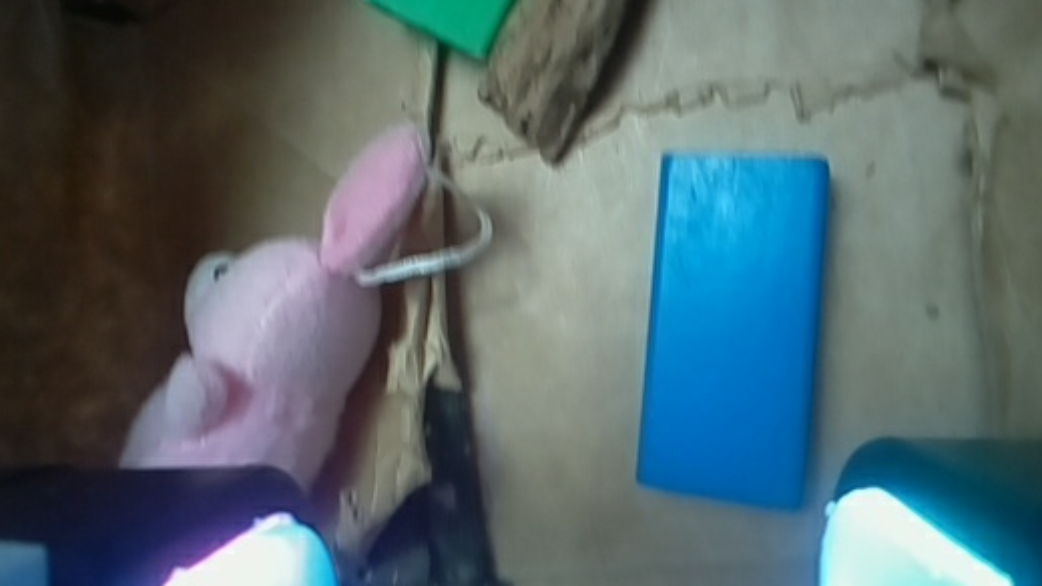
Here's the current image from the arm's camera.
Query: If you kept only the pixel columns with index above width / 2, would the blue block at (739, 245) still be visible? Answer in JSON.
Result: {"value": "yes"}
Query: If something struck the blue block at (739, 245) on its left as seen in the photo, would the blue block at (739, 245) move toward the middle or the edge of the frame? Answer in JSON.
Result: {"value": "the edge"}
